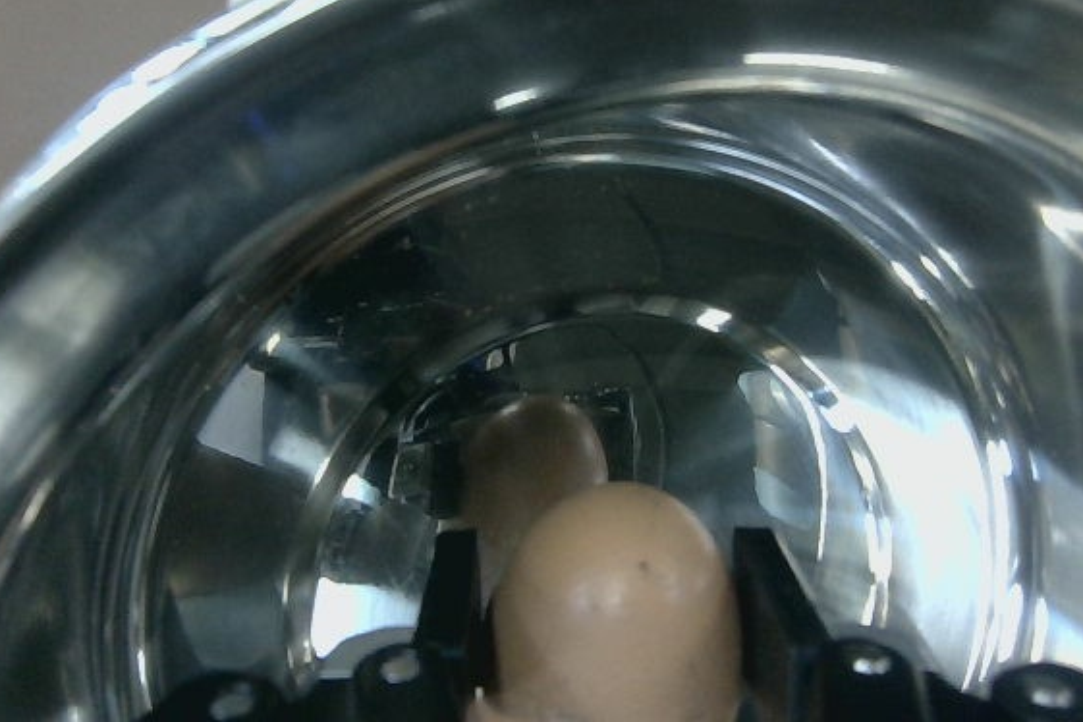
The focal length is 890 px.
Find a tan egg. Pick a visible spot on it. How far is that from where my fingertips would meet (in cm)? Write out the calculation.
Where the fingertips would meet: pixel (605, 582), depth ≈ 16.0 cm
Tan egg: pixel (614, 605), depth ≈ 14.0 cm
Ahead = object depth − fingertip depth = 14.0 − 16.0 = -2.0 cm
Right of the fingertips ≈ 0.0 cm
Down from the fingertips ≈ -0.4 cm
Straight-line distance = √(ahead² + right² + down²) = √((-2.0)² + 0.0² + (-0.4)²) = 2.0 cm
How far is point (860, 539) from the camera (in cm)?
21.3
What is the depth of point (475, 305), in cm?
20.1
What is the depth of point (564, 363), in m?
0.208
